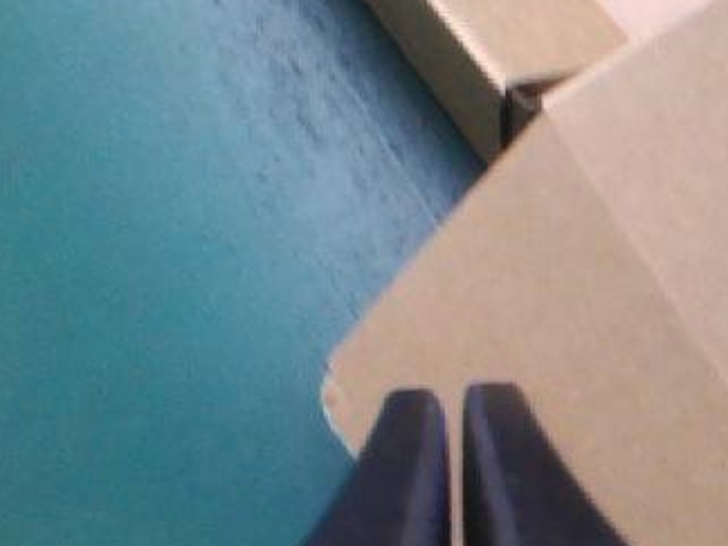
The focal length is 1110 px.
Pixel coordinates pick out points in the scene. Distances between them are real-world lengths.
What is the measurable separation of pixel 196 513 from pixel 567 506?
11.84 inches

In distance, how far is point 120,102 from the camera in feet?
1.353

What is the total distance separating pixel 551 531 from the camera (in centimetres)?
8.8

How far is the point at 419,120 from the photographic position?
15.66 inches

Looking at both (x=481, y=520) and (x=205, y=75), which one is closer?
(x=481, y=520)

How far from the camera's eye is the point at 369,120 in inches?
15.74

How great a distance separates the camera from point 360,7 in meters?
0.409

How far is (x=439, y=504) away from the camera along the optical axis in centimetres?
9.6

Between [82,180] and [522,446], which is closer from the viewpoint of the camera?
[522,446]

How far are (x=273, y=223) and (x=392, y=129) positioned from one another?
0.054 meters

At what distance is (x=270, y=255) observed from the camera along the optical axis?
0.394m

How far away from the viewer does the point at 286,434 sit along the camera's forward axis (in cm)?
38.1

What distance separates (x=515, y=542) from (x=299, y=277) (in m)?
0.308

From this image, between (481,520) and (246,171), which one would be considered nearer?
(481,520)

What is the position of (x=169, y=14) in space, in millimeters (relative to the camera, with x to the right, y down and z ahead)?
(-73, -97, 418)

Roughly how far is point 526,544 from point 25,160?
1.173ft

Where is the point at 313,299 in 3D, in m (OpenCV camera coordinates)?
(-0.017, 0.009, 0.389)

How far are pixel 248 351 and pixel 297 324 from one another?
0.75 inches

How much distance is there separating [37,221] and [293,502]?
136mm

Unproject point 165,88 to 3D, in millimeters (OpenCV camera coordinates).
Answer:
(-73, -68, 411)

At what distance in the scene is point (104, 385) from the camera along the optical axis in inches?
15.40
